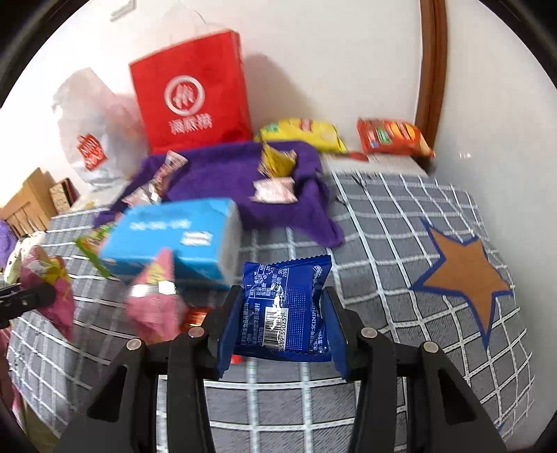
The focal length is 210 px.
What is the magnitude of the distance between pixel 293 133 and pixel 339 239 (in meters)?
0.28

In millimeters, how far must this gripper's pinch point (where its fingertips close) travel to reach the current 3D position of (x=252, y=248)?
127

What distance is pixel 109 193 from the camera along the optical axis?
0.38 metres

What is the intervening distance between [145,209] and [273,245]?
163 millimetres

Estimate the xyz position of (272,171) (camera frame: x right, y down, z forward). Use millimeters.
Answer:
(-16, -95, 300)

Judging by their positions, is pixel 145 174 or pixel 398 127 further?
pixel 398 127

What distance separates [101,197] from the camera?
0.38m

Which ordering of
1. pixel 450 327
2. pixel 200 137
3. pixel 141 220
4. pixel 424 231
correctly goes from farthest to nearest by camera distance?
pixel 200 137
pixel 424 231
pixel 141 220
pixel 450 327

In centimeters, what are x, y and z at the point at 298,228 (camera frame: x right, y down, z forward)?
(1.8, -1.1, 26.1)

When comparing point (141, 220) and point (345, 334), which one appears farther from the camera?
point (141, 220)

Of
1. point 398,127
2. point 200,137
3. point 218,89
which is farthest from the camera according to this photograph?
point 398,127

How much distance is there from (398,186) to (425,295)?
0.21 metres

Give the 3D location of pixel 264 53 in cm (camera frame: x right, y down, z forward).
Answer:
(-4.3, -42.3, 36.0)

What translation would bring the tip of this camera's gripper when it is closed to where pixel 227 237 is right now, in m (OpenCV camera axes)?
(-0.054, -0.036, 0.069)

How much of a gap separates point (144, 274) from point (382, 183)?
35.4cm

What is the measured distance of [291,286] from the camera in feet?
0.36

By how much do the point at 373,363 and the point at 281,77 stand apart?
0.55 meters

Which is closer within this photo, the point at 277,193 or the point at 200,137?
the point at 277,193

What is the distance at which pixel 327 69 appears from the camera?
0.39 metres

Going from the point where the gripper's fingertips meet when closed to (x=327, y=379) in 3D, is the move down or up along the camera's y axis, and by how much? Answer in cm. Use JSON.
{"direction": "down", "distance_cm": 7.8}

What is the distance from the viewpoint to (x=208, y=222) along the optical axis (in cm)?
19.7

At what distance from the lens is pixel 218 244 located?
180 millimetres

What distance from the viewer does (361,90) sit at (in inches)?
16.72

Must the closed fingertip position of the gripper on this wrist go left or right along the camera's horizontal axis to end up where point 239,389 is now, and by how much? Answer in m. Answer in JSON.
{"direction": "left", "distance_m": 0.036}

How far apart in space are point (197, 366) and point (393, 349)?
7.1 centimetres

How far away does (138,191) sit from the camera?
29.7 cm

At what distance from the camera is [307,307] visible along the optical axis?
102 mm
